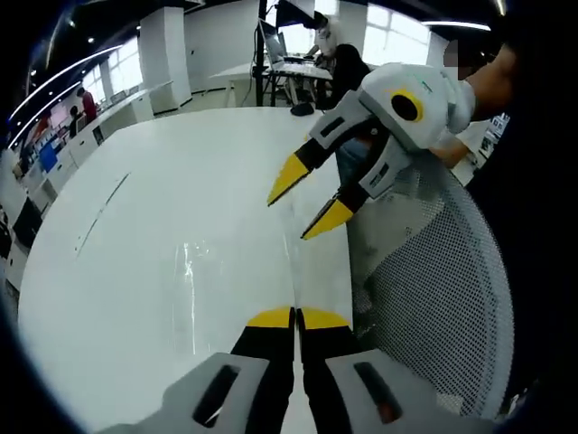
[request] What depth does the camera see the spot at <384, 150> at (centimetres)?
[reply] 15.7 centimetres.
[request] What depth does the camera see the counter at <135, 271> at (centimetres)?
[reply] 22.8 centimetres.
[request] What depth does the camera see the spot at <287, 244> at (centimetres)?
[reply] 28.5 centimetres.
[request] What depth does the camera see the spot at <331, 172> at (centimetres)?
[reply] 40.2 centimetres.
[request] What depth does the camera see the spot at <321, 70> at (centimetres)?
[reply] 70.4 centimetres.
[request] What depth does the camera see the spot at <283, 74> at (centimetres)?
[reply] 59.9 centimetres.
